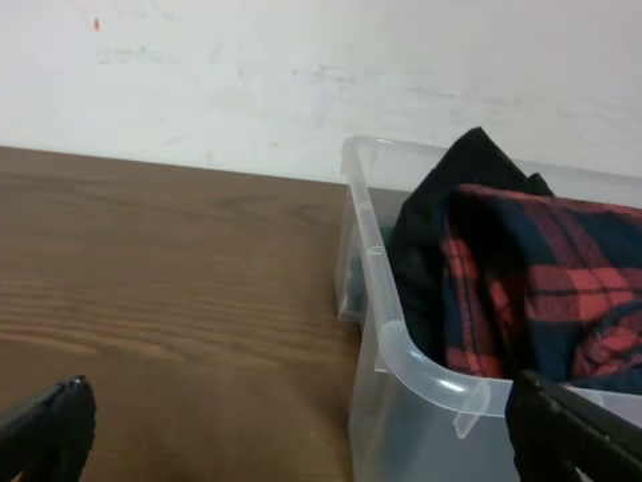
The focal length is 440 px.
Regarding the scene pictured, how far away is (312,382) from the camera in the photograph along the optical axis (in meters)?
0.316

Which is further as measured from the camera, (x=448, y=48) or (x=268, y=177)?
(x=268, y=177)

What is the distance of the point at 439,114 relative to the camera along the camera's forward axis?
590 mm

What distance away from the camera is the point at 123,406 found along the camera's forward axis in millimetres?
270

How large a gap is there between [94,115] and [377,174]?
394 mm

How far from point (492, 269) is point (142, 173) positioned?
46.1 centimetres

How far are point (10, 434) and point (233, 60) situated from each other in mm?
531

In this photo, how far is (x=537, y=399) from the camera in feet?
0.277

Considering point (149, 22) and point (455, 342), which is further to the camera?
point (149, 22)

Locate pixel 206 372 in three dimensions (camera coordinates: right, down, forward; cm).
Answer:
(-8.2, 9.4, 30.5)

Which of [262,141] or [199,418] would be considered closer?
[199,418]

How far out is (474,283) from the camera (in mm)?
257

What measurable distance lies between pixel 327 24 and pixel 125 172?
0.313 meters

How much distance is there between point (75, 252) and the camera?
0.392 metres

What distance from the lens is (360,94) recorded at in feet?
1.858

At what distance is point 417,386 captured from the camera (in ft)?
0.515

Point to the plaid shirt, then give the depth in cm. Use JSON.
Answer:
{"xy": [557, 296], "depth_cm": 20.8}

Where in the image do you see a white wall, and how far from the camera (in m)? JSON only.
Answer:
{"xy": [262, 67], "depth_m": 0.538}

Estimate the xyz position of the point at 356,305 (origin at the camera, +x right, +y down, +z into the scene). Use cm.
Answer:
(2.9, 5.5, 37.0)
